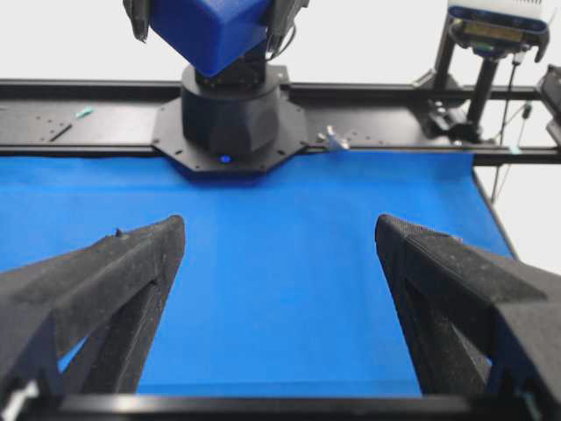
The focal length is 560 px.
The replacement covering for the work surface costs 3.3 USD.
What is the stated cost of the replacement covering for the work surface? The stated cost of the replacement covering is 3.3 USD.
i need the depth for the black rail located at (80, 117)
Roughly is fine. 784mm.
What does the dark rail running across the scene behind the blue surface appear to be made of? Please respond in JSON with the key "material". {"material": "metal"}
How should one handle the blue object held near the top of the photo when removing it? Support it before releasing it.
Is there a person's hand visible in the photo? No, there is no person's hand visible in the photo.
